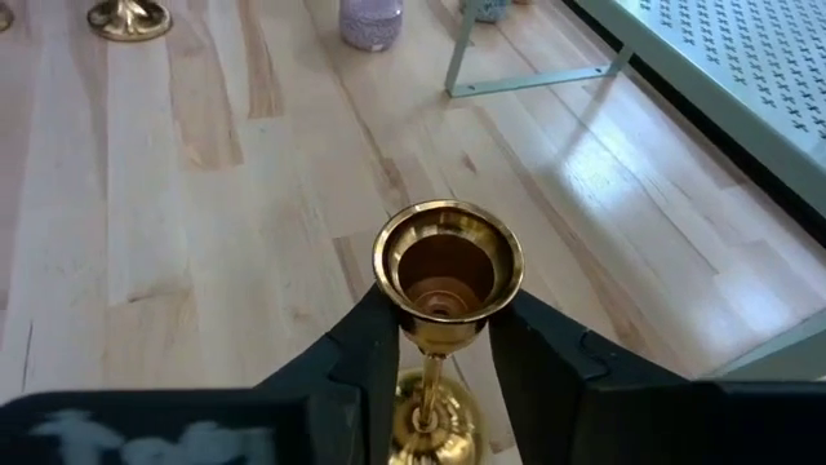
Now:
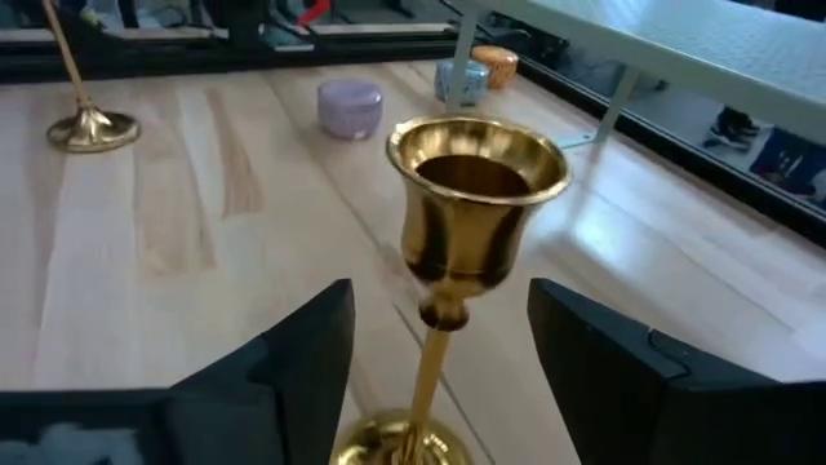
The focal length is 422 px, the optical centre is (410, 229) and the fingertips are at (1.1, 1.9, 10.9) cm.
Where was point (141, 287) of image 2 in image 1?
[182, 177]
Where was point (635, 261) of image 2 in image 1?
[605, 199]
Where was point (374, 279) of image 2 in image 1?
[374, 190]
